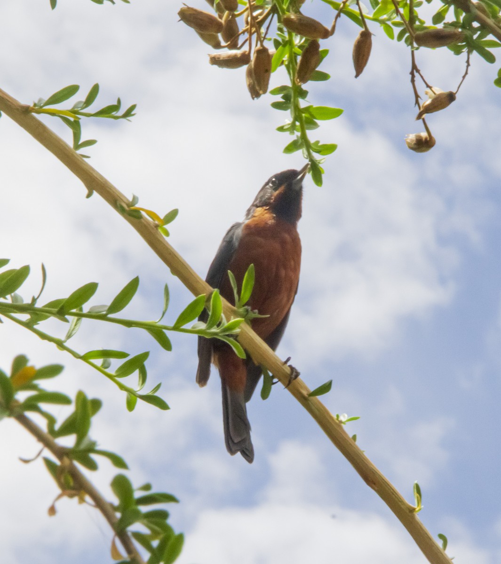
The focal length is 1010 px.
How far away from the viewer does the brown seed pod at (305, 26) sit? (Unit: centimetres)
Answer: approximately 52.7 centimetres
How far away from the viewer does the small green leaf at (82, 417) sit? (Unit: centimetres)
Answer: approximately 39.3 centimetres
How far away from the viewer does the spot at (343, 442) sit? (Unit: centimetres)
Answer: approximately 50.8 centimetres
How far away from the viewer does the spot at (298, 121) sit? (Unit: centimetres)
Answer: approximately 57.7 centimetres
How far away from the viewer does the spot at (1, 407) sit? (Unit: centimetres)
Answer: approximately 38.9 centimetres
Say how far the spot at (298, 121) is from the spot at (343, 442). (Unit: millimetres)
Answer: approximately 186 millimetres
